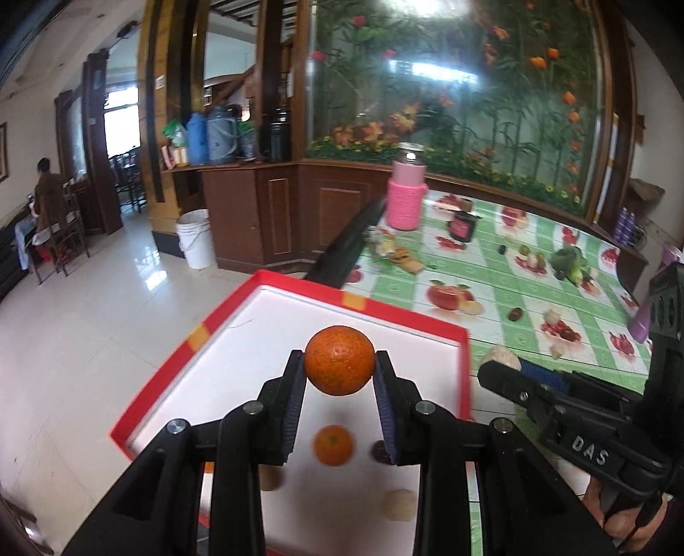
closest between the red-rimmed tray @ 428,319 and the mandarin @ 339,360 = The mandarin.
the spot at 305,131 depth from viewpoint = 49.8 inches.
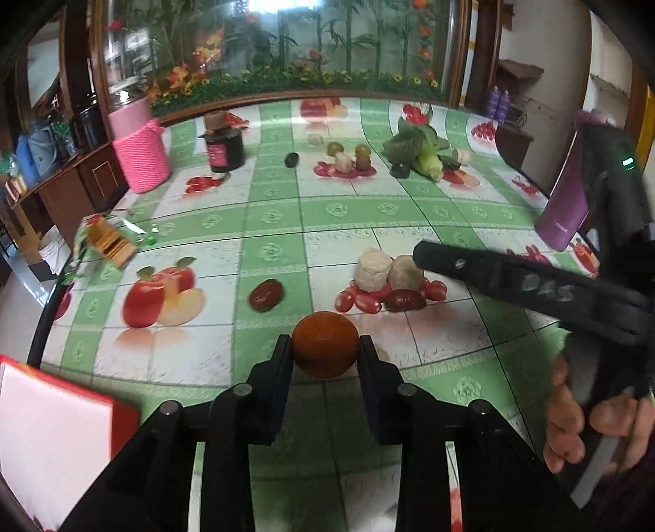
closest between the spot at 326,242 and the orange @ 326,345 = The orange @ 326,345.
the spot at 440,241 depth from viewpoint = 9.2 inches.
